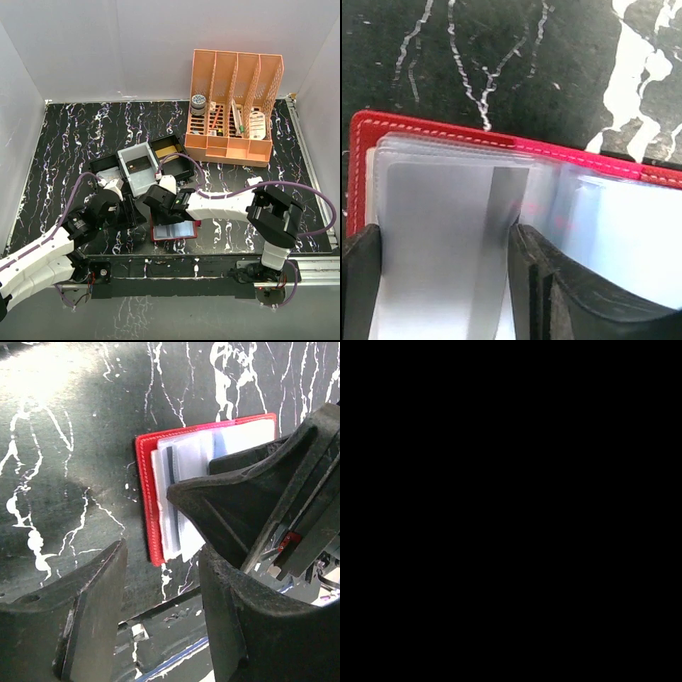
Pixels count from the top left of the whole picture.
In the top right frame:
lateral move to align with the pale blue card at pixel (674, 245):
3.2 in to the right
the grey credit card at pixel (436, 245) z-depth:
5.9 in
